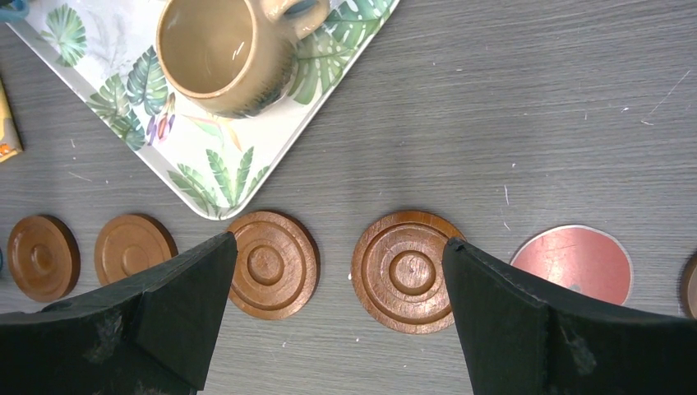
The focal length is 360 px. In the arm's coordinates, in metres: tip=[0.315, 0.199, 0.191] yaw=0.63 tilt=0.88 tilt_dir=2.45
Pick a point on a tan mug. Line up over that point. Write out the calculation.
Tan mug: at (226, 39)
Where the gripper would land: (396, 217)
Gap right in the picture ≈ -0.144 m
Gap up in the picture ≈ 0.158 m
Picture right, in the arm's axes = (cos(yaw), sin(yaw)) = (cos(0.63), sin(0.63)) = (0.808, 0.589)
Picture up, in the arm's axes = (-sin(yaw), cos(yaw)) = (-0.589, 0.808)
Move = gap right · picture right + gap up · picture up = -0.144 · (0.808, 0.589) + 0.158 · (-0.589, 0.808) = (-0.209, 0.043) m
Goal = tip + move = (0.315, 0.199) + (-0.209, 0.043) = (0.106, 0.242) m
Distance to move = √((-0.209)² + 0.043²) = 0.213 m
Lined up before moving (within 0.02 m)? 0.213 ≥ 0.02, so no
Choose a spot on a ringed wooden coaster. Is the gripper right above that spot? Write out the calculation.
Ringed wooden coaster: at (398, 280)
Where the gripper would land: (396, 217)
Gap right in the picture ≈ 0.002 m
Gap up in the picture ≈ -0.056 m
Picture right, in the arm's axes = (cos(yaw), sin(yaw)) = (cos(0.63), sin(0.63)) = (0.808, 0.589)
Picture up, in the arm's axes = (-sin(yaw), cos(yaw)) = (-0.589, 0.808)
Move = gap right · picture right + gap up · picture up = 0.002 · (0.808, 0.589) + (-0.056) · (-0.589, 0.808) = (0.035, -0.044) m
Goal = tip + move = (0.315, 0.199) + (0.035, -0.044) = (0.350, 0.155) m
Distance to move = √(0.035² + (-0.044)²) = 0.056 m
Lined up (within 0.02 m)? 0.056 ≥ 0.02, so no
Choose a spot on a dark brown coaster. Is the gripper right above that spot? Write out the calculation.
Dark brown coaster: at (277, 267)
Where the gripper would land: (396, 217)
Gap right in the picture ≈ -0.117 m
Gap up in the picture ≈ -0.051 m
Picture right, in the arm's axes = (cos(yaw), sin(yaw)) = (cos(0.63), sin(0.63)) = (0.808, 0.589)
Picture up, in the arm's axes = (-sin(yaw), cos(yaw)) = (-0.589, 0.808)
Move = gap right · picture right + gap up · picture up = -0.117 · (0.808, 0.589) + (-0.051) · (-0.589, 0.808) = (-0.064, -0.110) m
Goal = tip + move = (0.315, 0.199) + (-0.064, -0.110) = (0.251, 0.089) m
Distance to move = √((-0.064)² + (-0.110)²) = 0.127 m
Lined up (within 0.02 m)? 0.127 ≥ 0.02, so no
